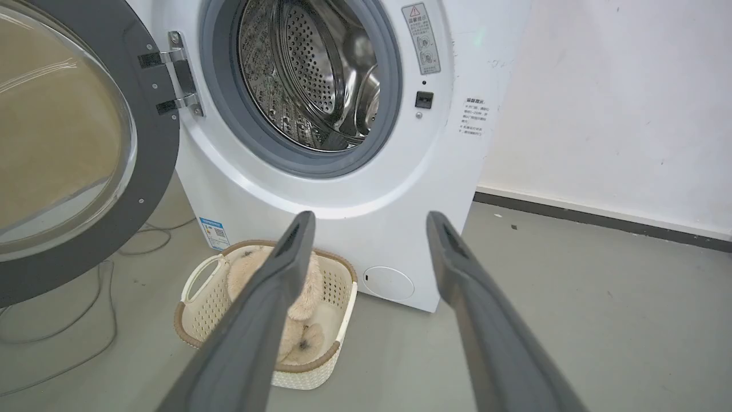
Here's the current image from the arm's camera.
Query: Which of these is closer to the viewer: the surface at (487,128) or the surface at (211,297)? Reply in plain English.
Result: Comparing the surface at (487,128) with the surface at (211,297), the nearer to the camera is the surface at (487,128).
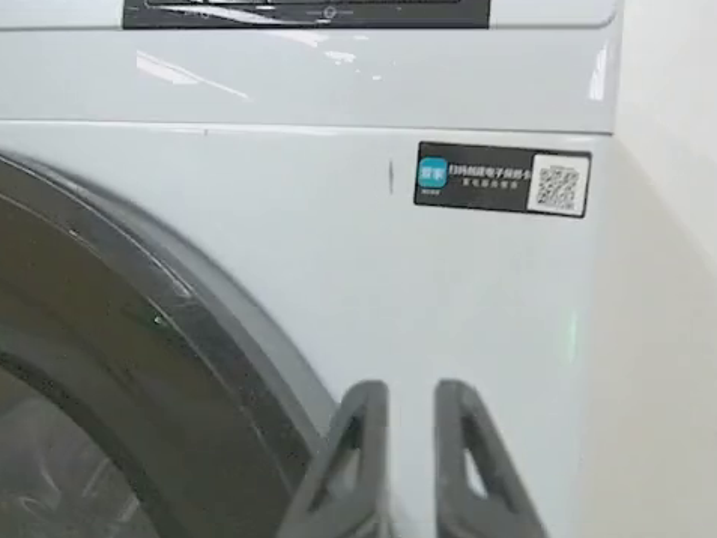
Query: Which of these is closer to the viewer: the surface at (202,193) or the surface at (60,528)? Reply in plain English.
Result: Comparing the surface at (202,193) with the surface at (60,528), the nearer to the camera is the surface at (202,193).
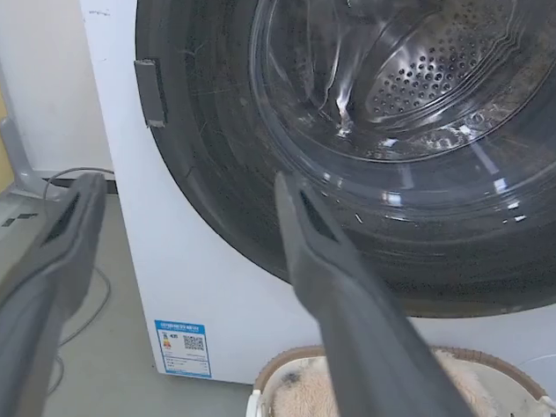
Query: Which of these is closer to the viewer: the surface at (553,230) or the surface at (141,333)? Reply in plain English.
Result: Comparing the surface at (553,230) with the surface at (141,333), the nearer to the camera is the surface at (553,230).
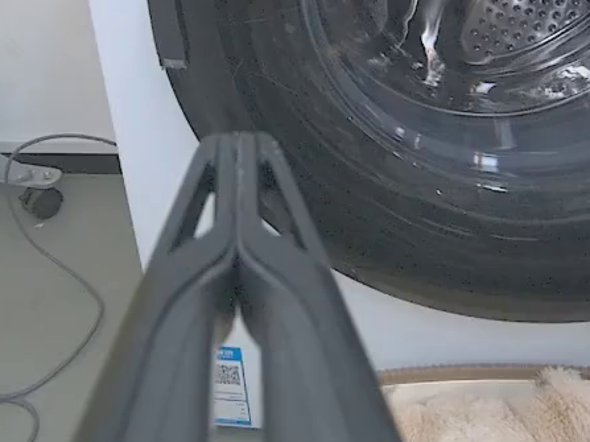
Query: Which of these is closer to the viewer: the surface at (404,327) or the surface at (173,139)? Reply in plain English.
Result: Comparing the surface at (404,327) with the surface at (173,139), the nearer to the camera is the surface at (173,139).
